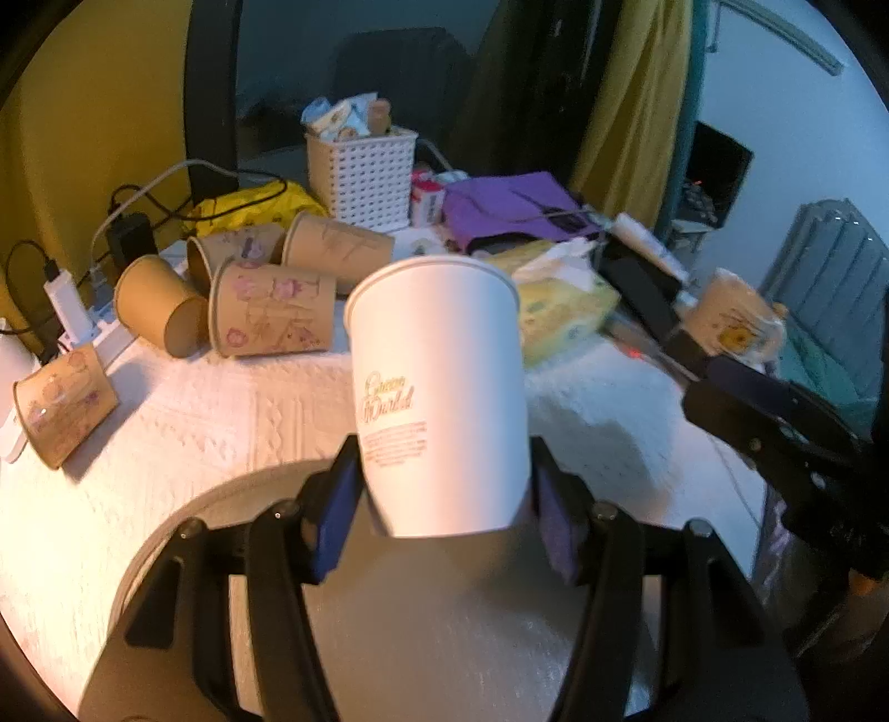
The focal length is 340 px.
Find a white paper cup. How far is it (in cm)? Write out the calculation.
Location: (430, 324)
Opposite edges: (355, 402), (523, 389)
Span in the image = sqrt((523 - 355)**2 + (402 - 389)**2) = 169 px
Real span ~ 5.4 cm
Distance from the camera = focal length * real span / span in the image = 340 * 5.4 / 169 = 10.9 cm
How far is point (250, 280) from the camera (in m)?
0.189
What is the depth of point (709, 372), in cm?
15.4
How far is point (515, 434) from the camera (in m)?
0.099
